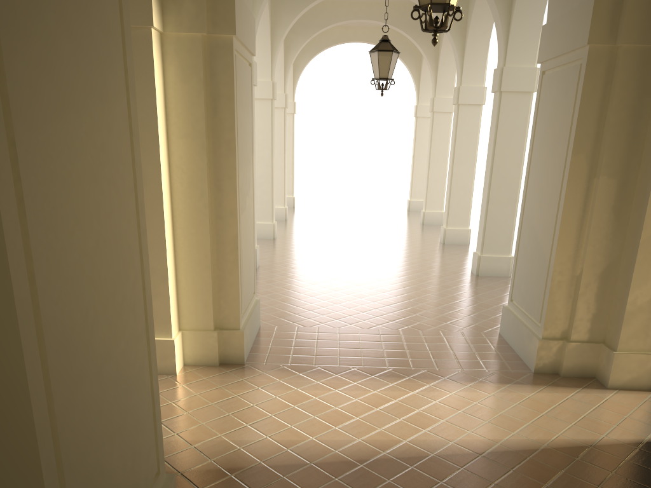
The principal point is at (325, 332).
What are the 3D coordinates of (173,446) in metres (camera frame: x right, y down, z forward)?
(-1.34, 1.00, 4.92)

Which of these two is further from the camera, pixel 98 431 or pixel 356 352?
pixel 356 352

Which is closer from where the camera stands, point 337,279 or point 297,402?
point 297,402

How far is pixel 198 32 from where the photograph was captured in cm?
552

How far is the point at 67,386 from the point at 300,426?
10.5 feet

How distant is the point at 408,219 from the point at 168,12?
15.3 metres

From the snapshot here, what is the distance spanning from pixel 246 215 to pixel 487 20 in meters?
9.90

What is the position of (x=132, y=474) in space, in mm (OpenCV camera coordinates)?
(-1070, 789, 3087)

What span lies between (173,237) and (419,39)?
46.9 ft

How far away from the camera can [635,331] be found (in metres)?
6.17

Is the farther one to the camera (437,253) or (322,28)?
(322,28)

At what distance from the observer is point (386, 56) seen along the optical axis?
8669 mm

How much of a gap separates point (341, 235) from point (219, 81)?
10.6m

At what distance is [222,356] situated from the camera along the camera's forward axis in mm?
6732

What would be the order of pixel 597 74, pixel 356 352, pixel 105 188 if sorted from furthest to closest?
pixel 356 352 → pixel 597 74 → pixel 105 188

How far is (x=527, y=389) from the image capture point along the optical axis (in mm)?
6278

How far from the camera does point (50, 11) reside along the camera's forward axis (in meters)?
2.06

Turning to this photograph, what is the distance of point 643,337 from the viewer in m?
6.20

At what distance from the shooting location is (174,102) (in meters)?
5.77

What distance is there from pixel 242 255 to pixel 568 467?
4164 mm

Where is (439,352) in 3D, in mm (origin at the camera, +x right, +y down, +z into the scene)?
(1500, 257, 7316)

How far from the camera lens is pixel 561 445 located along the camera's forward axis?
5114 millimetres

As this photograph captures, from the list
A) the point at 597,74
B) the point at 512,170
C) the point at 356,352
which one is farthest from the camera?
the point at 512,170
